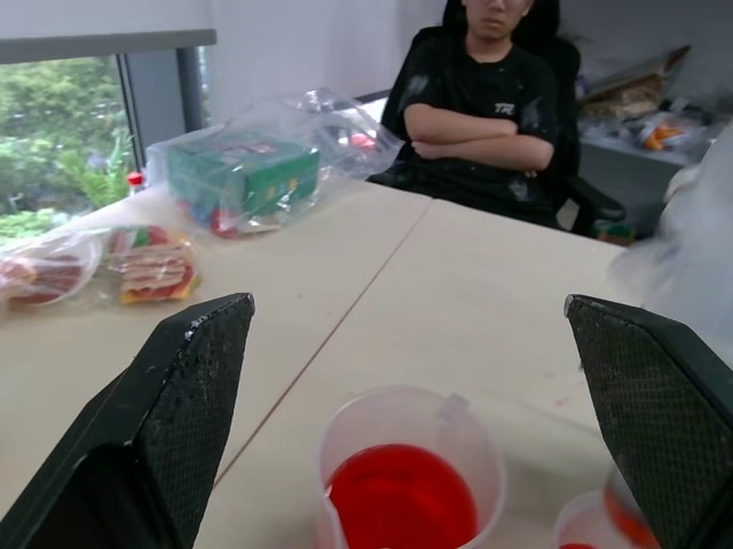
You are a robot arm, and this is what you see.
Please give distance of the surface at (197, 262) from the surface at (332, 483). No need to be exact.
I'd say 13 in.
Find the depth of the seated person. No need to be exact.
44 in, roughly.
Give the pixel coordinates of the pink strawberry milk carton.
I can't spot any pink strawberry milk carton.
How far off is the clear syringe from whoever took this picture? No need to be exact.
I can't see the clear syringe here.
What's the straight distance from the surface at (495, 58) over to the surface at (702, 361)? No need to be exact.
Roughly 48 in.
